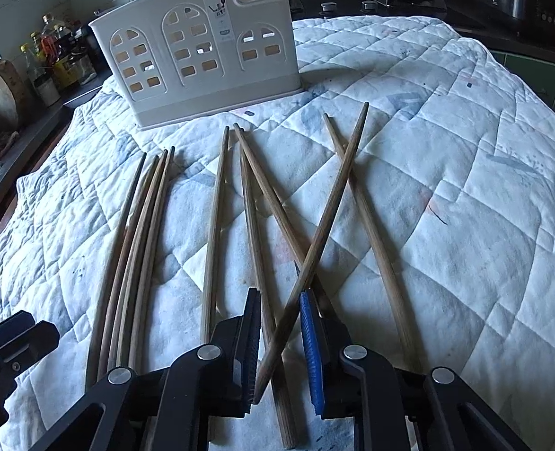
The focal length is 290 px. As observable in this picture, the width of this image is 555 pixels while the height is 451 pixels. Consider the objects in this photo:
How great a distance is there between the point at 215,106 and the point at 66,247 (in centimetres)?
19.9

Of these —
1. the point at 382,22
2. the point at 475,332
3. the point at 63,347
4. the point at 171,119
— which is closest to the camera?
the point at 475,332

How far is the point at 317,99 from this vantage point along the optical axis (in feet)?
0.88

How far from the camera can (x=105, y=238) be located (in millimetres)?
200

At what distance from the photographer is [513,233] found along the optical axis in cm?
14.1

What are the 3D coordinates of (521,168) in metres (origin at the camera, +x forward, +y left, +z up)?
(0.170, -0.196, 0.046)

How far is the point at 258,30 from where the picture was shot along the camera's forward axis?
224 millimetres

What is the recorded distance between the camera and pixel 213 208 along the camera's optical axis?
190 millimetres

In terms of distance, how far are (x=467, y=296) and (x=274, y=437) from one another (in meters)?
0.12

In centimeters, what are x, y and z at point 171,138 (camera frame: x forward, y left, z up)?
(26.5, 10.4, 8.5)

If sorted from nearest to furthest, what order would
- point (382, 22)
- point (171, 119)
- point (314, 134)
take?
point (314, 134)
point (171, 119)
point (382, 22)

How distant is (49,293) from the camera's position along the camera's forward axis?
17.7 cm

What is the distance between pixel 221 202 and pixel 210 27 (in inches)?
6.48

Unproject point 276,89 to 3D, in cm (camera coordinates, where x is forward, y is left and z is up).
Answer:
(27.5, 0.1, 13.8)

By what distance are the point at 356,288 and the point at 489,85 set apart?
312 millimetres

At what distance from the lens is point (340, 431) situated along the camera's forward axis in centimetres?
10.2

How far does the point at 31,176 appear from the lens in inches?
11.41

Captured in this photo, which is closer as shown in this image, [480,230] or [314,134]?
[480,230]

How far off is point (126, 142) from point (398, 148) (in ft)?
0.91

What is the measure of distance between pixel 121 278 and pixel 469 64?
46.0cm

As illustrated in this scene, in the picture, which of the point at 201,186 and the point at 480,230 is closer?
the point at 480,230

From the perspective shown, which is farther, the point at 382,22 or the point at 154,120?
the point at 382,22

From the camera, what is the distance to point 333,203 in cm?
17.2
